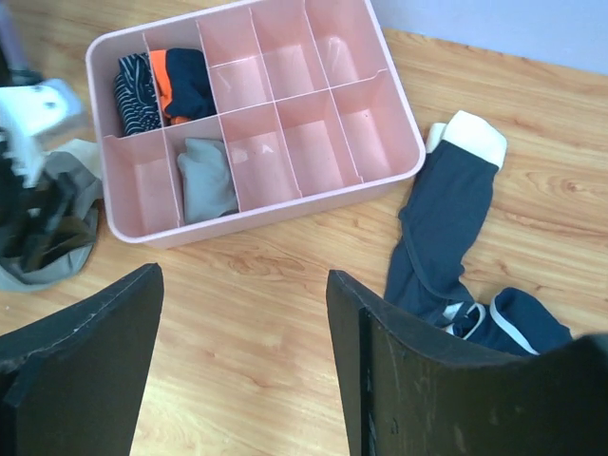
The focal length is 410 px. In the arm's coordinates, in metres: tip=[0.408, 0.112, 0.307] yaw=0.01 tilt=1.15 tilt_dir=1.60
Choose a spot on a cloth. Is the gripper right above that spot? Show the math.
Cloth: at (211, 199)
Going straight down, the gripper lands at: (268, 318)
Gap right in the image: about -0.055 m
Gap up in the image: about 0.114 m
Image right, in the arm's axes = (cos(yaw), sin(yaw)) = (cos(0.01), sin(0.01)) = (1.000, 0.010)
Image up, in the arm's axes = (-sin(yaw), cos(yaw)) = (-0.010, 1.000)
Move = gap right * image right + gap up * image up = -0.055 * (1.000, 0.010) + 0.114 * (-0.010, 1.000) = (-0.056, 0.113) m
Goal = tip + move = (0.408, 0.112) + (-0.056, 0.113) = (0.352, 0.225) m
Length of the move = sqrt((-0.056)^2 + 0.113^2) = 0.126 m
Lined up (within 0.02 m)? 0.126 >= 0.02, so no
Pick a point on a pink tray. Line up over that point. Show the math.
Pink tray: at (314, 125)
Going straight down, the gripper lands at: (268, 318)
Gap right in the image: about 0.057 m
Gap up in the image: about 0.220 m
Image right, in the arm's axes = (cos(yaw), sin(yaw)) = (cos(0.01), sin(0.01)) = (1.000, 0.010)
Image up, in the arm's axes = (-sin(yaw), cos(yaw)) = (-0.010, 1.000)
Move = gap right * image right + gap up * image up = 0.057 * (1.000, 0.010) + 0.220 * (-0.010, 1.000) = (0.055, 0.221) m
Goal = tip + move = (0.408, 0.112) + (0.055, 0.221) = (0.463, 0.333) m
Length of the move = sqrt(0.055^2 + 0.221^2) = 0.228 m
Lined up to begin with (within 0.02 m)? 0.228 >= 0.02, so no
